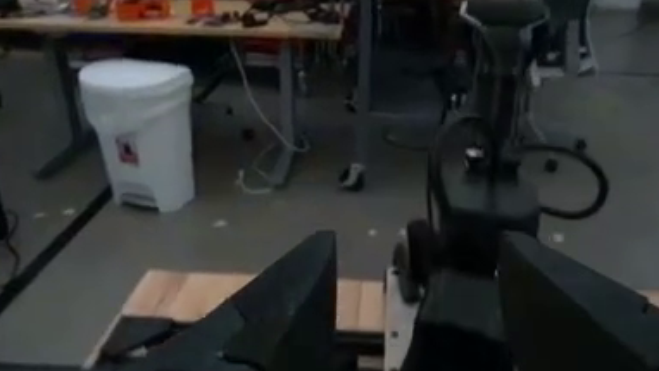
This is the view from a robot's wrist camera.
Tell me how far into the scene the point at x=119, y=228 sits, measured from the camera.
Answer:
~2.44 m
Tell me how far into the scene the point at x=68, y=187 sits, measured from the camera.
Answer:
~2.76 m
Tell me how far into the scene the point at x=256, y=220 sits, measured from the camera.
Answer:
~2.50 m
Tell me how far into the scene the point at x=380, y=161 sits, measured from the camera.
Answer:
~2.99 m
